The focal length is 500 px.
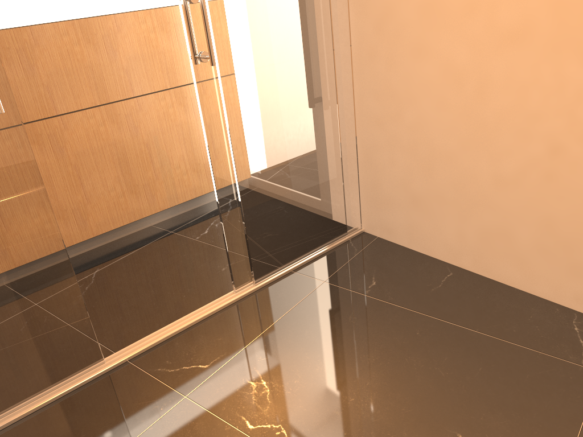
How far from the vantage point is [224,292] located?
2.80m

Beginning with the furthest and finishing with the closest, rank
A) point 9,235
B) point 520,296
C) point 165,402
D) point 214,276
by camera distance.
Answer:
1. point 214,276
2. point 520,296
3. point 165,402
4. point 9,235

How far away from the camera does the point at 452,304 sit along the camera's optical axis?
8.13 feet

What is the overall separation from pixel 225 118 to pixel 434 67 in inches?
40.8

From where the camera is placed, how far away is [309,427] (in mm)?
1898

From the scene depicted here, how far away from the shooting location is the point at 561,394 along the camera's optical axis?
1903 millimetres

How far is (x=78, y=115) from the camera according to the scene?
3.13 m

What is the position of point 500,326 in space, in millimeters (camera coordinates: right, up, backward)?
(945, -491, -2287)

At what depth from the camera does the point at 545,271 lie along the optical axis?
2378mm

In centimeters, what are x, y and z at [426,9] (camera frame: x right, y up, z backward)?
(63, 98, -236)

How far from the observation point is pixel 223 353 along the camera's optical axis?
2.34 meters

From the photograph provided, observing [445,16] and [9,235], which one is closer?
[9,235]

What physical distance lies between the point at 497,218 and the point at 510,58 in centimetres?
76

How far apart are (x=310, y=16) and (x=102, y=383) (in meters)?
2.01

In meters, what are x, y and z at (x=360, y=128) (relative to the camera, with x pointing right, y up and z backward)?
(0.41, 0.53, -2.96)

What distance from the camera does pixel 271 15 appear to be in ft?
7.85

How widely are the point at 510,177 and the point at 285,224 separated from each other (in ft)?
3.85

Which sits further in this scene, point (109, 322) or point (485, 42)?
point (109, 322)

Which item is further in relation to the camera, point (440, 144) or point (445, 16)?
point (440, 144)

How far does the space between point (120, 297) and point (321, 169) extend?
1.36m

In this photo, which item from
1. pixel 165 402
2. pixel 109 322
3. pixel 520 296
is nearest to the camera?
pixel 165 402

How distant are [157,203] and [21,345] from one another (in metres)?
1.71

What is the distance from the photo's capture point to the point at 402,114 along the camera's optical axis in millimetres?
2689
